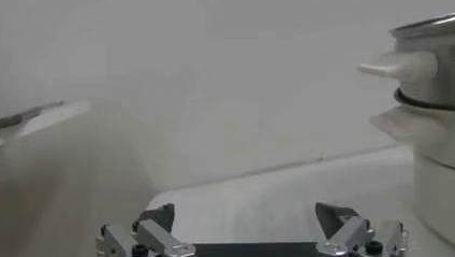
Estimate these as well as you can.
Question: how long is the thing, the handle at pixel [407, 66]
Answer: The overall length of the handle at pixel [407, 66] works out to 7.0 cm.

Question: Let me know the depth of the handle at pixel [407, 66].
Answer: From the viewpoint of this photo, the handle at pixel [407, 66] is 30.4 cm away.

